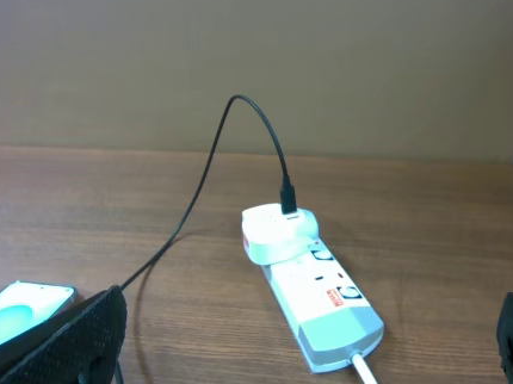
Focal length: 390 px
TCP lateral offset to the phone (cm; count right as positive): -24.7
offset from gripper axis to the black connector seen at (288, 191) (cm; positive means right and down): -2.4, 10.0
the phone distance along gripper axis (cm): 18.0
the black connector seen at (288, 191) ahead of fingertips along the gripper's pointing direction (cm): 25.2
